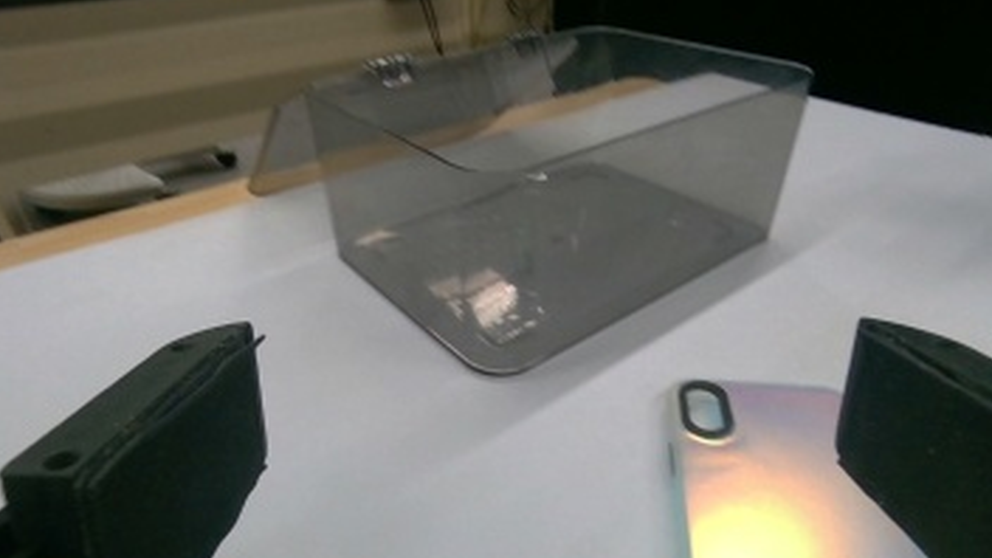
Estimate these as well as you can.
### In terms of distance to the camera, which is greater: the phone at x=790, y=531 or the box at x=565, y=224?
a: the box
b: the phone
a

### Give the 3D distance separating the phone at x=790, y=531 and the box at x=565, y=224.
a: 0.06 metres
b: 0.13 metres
b

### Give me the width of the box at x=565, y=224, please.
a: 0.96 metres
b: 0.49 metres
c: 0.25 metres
c

